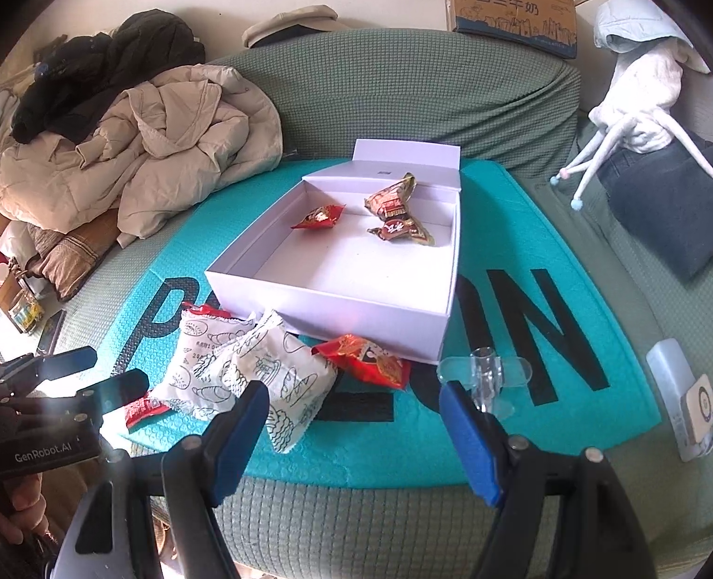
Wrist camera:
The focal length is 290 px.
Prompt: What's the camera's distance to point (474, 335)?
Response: approx. 24.5 centimetres

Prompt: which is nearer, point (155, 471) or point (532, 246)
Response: point (155, 471)

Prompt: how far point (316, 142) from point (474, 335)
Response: approx. 57.6 centimetres

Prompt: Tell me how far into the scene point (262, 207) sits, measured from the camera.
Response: approx. 46.2 centimetres

